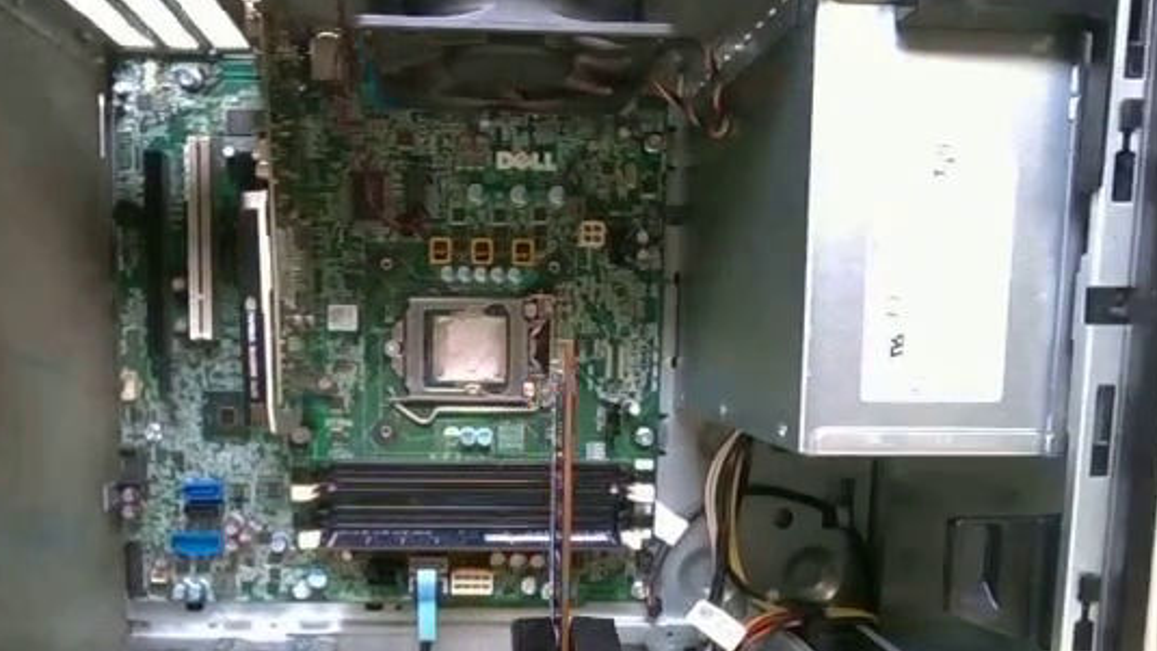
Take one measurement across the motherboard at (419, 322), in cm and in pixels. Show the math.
Real size ≈ 24.3 cm
Edges: (119, 319), (660, 325)
Size in pixels = √((660 − 119)² + (325 − 319)²) = 541 px
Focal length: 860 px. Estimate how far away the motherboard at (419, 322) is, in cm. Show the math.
Distance from the camera = focal length × real size ÷ size in pixels = 860 × 24.3 ÷ 541 = 38.6 cm
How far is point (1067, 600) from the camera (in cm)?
25.1
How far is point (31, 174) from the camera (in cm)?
31.1
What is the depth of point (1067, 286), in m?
0.250
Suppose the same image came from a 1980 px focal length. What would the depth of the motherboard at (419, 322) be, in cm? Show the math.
Distance from the camera = focal length × real size ÷ size in pixels = 1980 × 24.3 ÷ 541 = 88.9 cm
